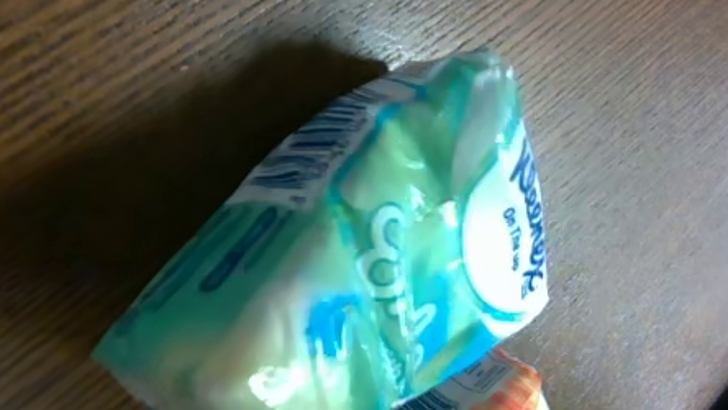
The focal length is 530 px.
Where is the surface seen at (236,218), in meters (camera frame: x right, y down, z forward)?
(-0.017, 0.002, 0.070)

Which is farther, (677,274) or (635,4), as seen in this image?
(677,274)

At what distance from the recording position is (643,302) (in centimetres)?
20.0

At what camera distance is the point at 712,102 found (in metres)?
0.190

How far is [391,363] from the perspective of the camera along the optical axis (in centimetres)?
7.4

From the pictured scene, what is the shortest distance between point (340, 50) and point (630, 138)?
4.18 inches

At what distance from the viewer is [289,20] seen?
91 millimetres

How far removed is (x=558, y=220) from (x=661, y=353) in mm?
107

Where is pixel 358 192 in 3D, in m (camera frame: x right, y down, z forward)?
(-0.001, -0.002, 0.070)

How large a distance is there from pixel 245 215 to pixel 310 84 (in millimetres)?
36

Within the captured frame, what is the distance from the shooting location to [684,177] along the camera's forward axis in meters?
0.193

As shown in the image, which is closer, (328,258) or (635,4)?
(328,258)

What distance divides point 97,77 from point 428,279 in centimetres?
5.7

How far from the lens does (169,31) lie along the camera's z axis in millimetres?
80

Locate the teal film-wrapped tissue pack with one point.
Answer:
(350, 296)

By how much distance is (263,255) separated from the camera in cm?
6.5

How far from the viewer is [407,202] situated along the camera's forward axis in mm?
74

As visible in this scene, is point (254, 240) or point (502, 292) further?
point (502, 292)
